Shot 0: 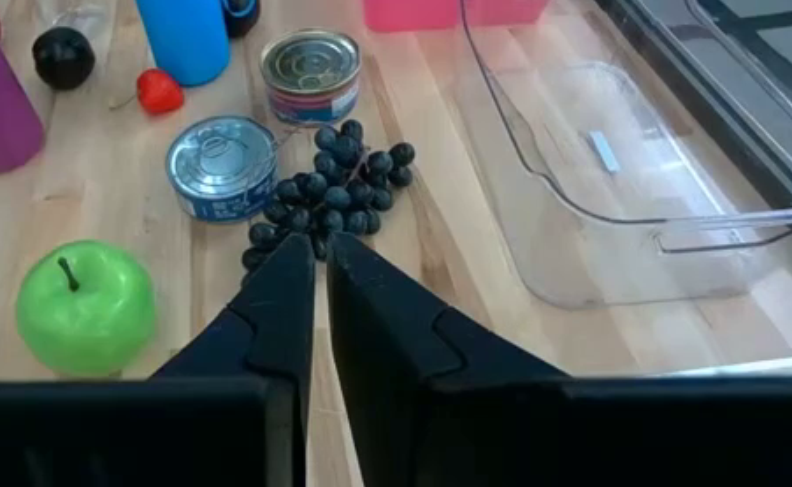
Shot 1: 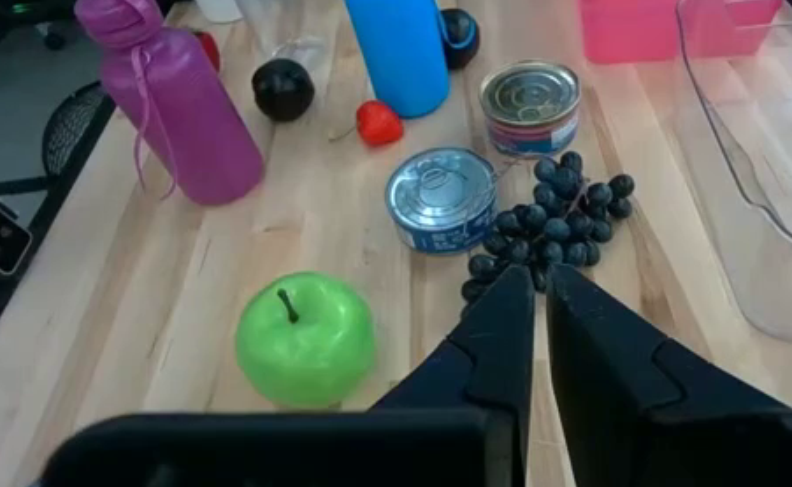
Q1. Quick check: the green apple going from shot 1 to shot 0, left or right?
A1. left

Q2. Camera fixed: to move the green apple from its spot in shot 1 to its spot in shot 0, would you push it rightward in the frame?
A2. no

